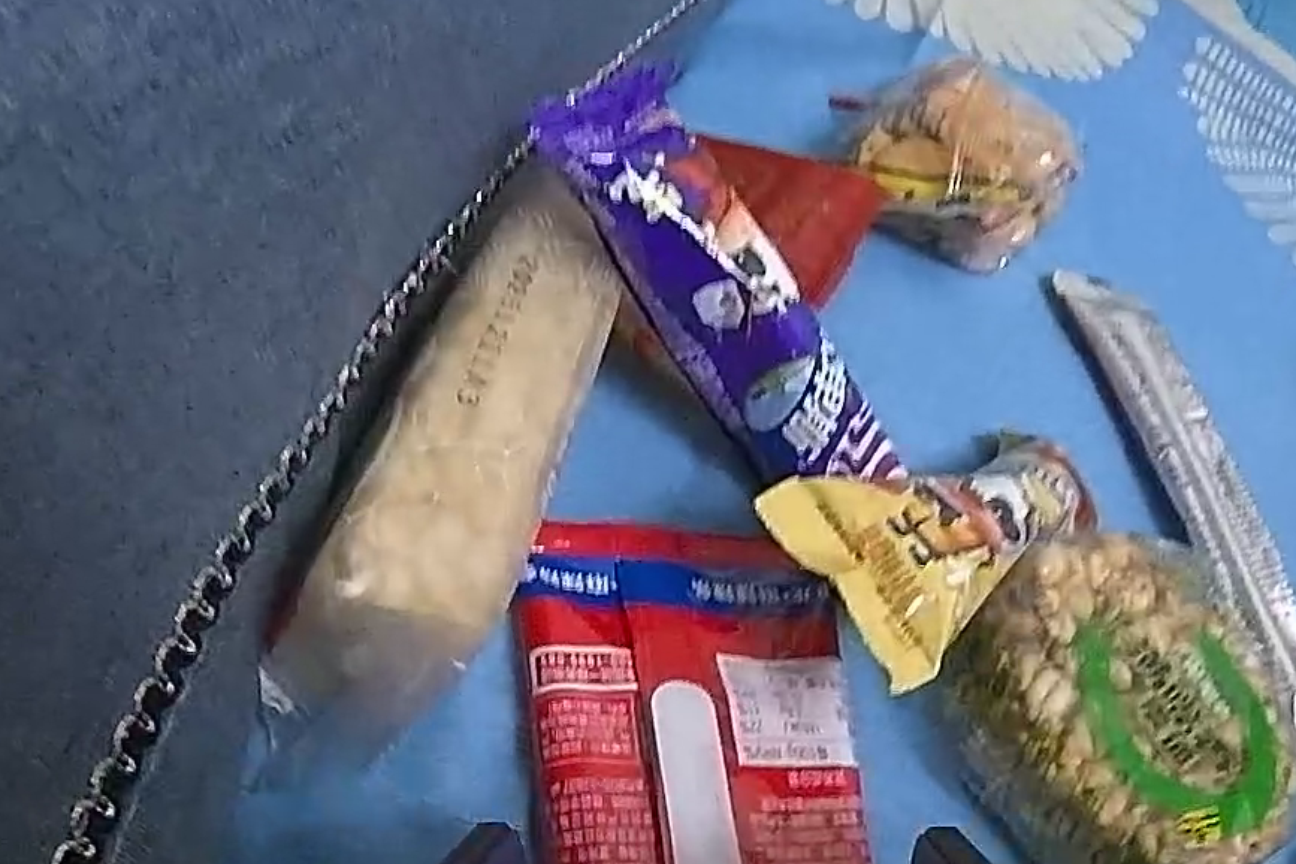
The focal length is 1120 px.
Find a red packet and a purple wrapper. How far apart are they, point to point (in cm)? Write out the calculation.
Red packet: at (700, 794), depth ≈ 18.5 cm
Purple wrapper: at (709, 281), depth ≈ 19.7 cm
Gap in the image plane ≈ 9.0 cm
Depth gap = 19.7 - 18.5 = 1.2 cm
Distance = √(gap in the image plane² + depth gap²) = √(9.0² + 1.2²) = 9.1 cm
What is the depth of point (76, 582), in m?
0.100
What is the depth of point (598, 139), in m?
0.194
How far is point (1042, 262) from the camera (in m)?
0.338
